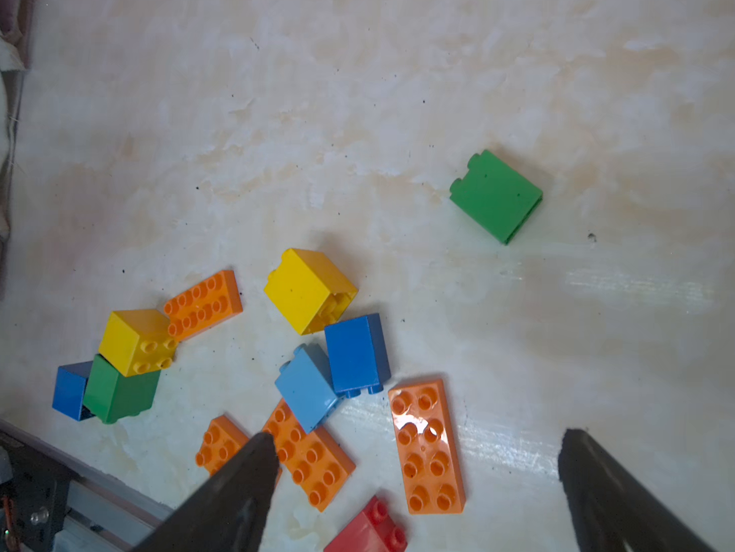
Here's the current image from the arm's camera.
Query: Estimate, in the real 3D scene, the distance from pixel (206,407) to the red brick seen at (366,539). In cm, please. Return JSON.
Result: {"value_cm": 16}
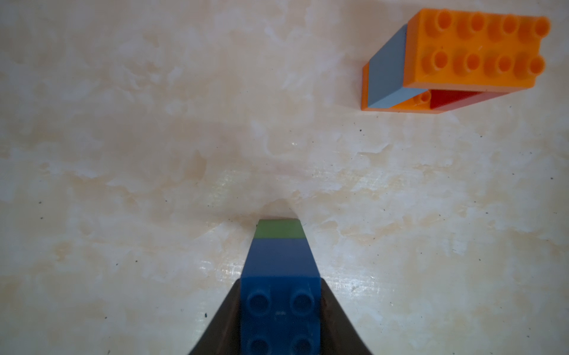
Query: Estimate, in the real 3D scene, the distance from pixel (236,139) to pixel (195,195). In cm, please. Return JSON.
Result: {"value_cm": 5}
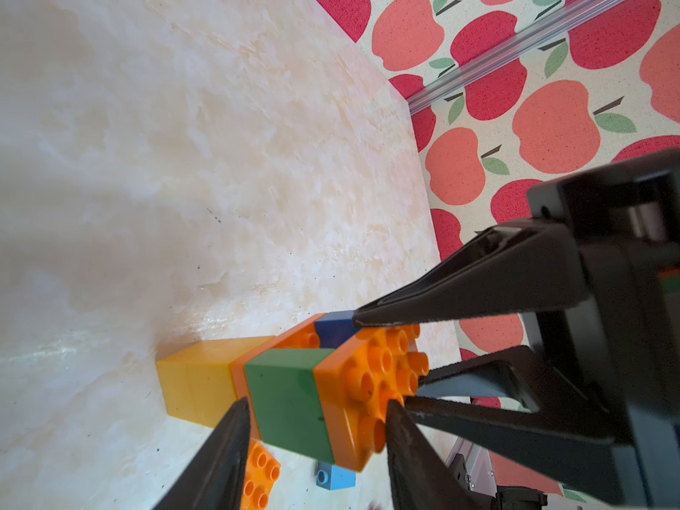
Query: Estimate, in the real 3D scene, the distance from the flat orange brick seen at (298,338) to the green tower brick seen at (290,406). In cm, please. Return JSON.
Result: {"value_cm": 4}
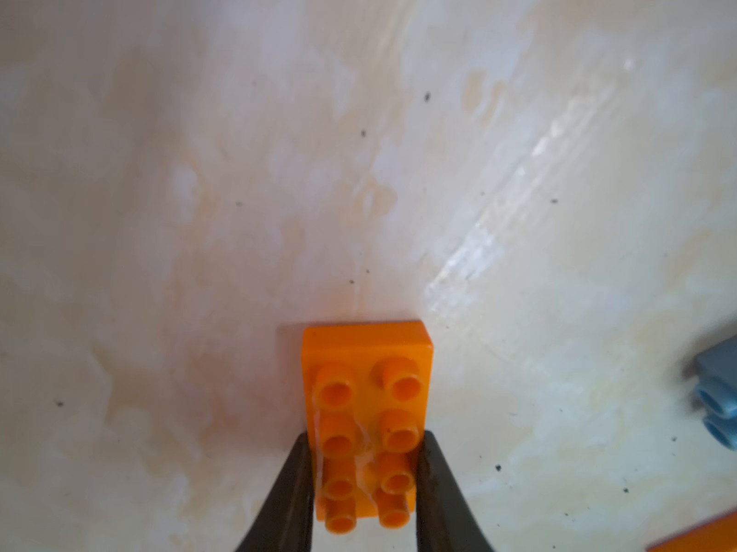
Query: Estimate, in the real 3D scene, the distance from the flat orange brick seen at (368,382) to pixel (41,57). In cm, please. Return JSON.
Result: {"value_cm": 9}
